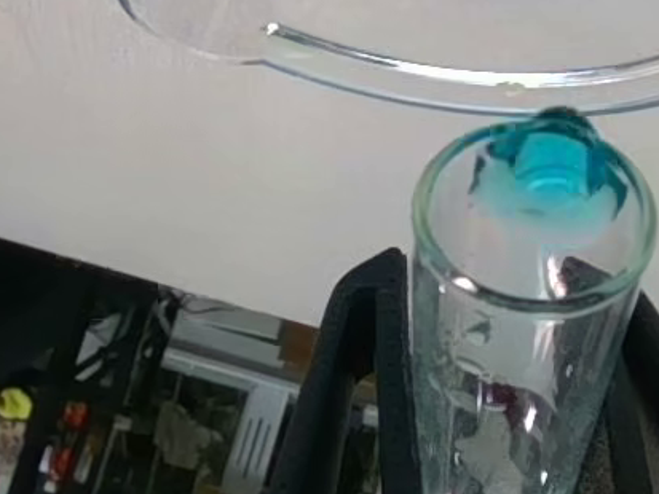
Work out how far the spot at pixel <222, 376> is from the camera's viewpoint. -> About 9.3 ft
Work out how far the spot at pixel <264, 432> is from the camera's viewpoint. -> About 9.6 ft
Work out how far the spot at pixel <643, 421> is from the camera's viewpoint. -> About 0.3 ft
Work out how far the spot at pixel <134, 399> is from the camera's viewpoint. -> About 7.8 ft
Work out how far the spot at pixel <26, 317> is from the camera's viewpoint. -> About 5.9 ft
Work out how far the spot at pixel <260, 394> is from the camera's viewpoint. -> About 9.6 ft
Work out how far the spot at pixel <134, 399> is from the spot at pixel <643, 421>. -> About 7.7 ft
